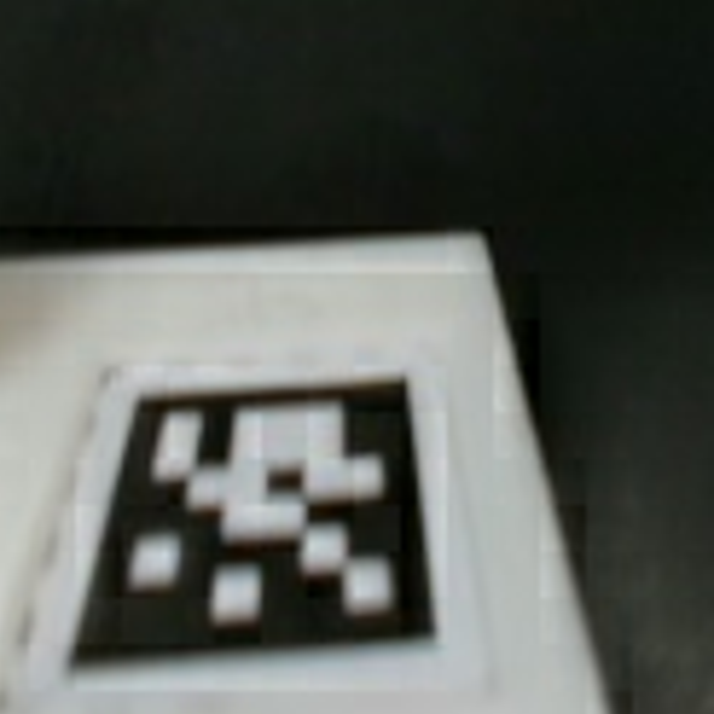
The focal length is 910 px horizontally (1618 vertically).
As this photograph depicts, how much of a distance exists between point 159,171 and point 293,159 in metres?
0.013

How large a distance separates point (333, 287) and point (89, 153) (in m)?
0.025

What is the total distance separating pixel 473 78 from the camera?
86 millimetres

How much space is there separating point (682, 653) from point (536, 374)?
2.4 cm

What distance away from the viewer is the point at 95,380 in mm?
78

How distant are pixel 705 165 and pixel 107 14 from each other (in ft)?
0.189

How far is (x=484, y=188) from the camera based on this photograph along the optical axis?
0.089 meters

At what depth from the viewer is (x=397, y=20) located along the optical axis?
3.37 inches

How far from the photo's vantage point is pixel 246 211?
0.089 metres

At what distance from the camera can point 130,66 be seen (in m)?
0.087

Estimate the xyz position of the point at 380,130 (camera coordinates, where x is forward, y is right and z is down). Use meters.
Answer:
(0.088, 0.002, -0.012)

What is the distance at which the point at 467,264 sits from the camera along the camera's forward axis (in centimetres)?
8.6

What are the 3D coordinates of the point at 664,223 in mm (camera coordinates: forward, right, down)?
(89, 30, -7)

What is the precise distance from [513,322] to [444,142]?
1.3 cm

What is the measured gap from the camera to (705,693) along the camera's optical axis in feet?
0.326

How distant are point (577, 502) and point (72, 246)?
53 mm

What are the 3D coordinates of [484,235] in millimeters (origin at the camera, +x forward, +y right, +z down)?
(90, 13, -7)

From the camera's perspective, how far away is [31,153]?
3.48 inches
